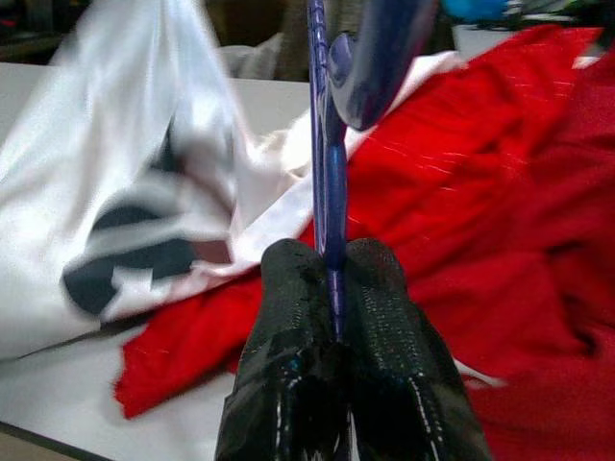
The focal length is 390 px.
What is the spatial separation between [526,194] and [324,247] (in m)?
0.193

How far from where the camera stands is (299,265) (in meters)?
0.081

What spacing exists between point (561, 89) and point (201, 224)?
28.8 centimetres

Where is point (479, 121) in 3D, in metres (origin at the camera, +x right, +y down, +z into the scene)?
(0.129, -0.080, 0.287)

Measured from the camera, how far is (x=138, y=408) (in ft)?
0.677

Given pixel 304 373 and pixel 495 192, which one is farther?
pixel 495 192

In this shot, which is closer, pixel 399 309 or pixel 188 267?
pixel 399 309

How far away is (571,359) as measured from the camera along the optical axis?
188 millimetres

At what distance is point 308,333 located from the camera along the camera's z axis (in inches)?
2.43

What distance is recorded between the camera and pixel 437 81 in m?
0.337

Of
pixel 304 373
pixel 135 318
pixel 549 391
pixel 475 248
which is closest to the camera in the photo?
pixel 304 373

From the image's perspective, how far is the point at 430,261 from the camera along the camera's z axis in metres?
0.216

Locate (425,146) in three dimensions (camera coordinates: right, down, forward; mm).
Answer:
(85, -58, 275)

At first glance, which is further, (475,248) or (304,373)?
(475,248)

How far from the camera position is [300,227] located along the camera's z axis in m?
0.260

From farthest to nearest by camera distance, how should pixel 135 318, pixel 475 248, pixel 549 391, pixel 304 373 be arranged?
pixel 135 318 → pixel 475 248 → pixel 549 391 → pixel 304 373

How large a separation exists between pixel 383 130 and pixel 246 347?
0.253 meters

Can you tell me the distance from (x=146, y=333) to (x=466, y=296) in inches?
7.32

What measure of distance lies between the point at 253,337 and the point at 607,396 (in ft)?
0.653

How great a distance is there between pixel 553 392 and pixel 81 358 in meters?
0.261

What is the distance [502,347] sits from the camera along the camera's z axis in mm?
189

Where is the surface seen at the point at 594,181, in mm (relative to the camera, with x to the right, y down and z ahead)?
(172, -28, 230)

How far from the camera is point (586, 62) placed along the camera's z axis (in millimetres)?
323
